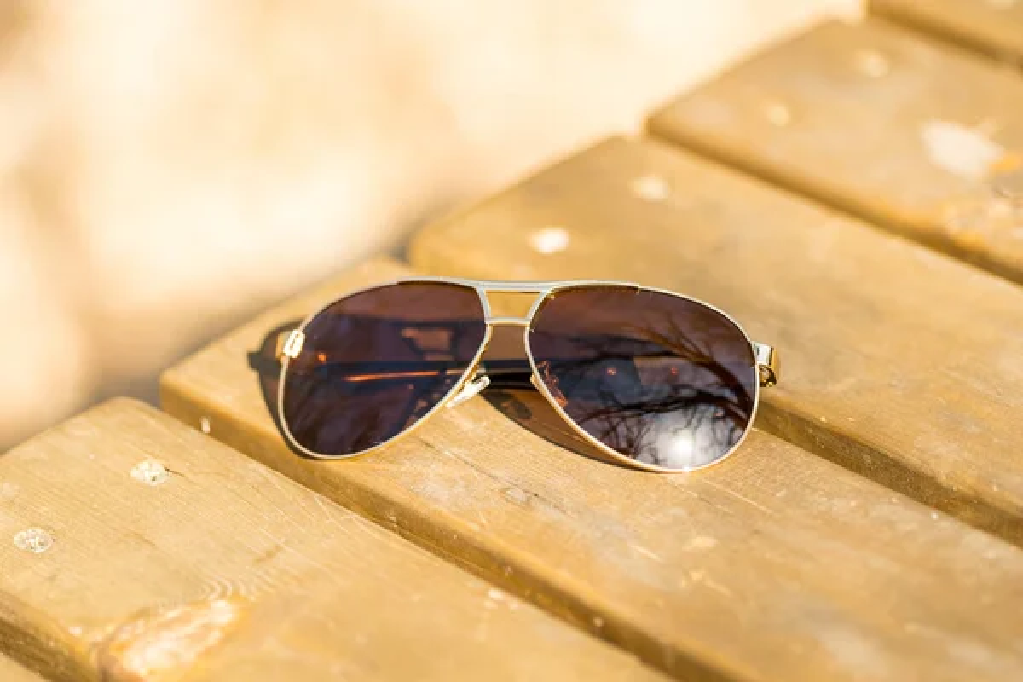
The gold metal frame length in cm? Answer in a sentence.

The longest visible dimension of the gold metal frame is 14.0 cm.

How long is the brown tinted lens at (647, 372), measured along its longest visible side in cm? Answer in a sentence.

The physical length of the brown tinted lens at (647, 372) comes to roughly 6.6 cm.

Let me know the length of the sunglasses at (572, 360). (in cm) Answer in a sentence.

The longest visible dimension of the sunglasses at (572, 360) is 13.8 cm.

